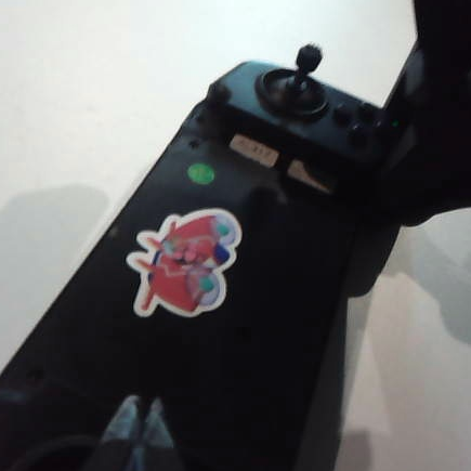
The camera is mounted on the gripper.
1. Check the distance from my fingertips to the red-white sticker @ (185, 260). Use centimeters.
7.0 centimeters
